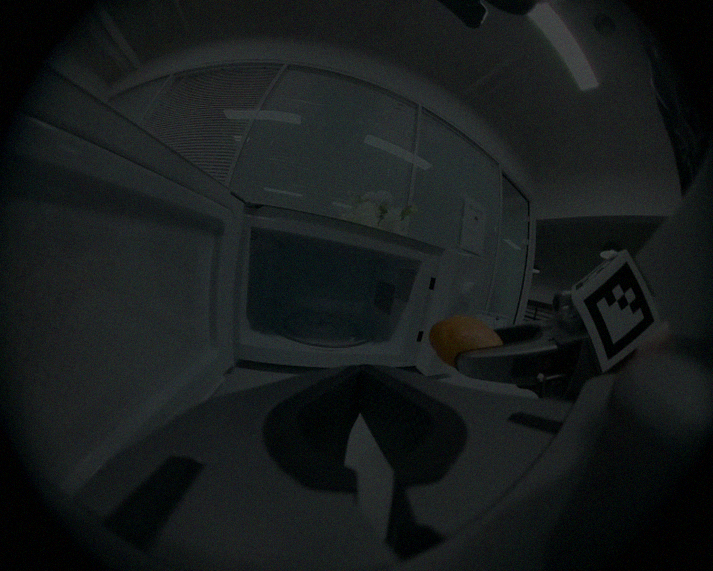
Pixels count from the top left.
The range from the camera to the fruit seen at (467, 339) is 15.2 cm.
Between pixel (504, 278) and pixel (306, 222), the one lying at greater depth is pixel (504, 278).
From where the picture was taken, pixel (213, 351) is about 16.3 cm away.
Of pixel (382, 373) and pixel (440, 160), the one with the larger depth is pixel (440, 160).
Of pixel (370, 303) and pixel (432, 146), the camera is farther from pixel (432, 146).
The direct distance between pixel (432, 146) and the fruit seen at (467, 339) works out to 148.9 cm.
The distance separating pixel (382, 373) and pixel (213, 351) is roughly 20.9 cm.
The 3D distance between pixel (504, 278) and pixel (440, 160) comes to 134.3 cm.
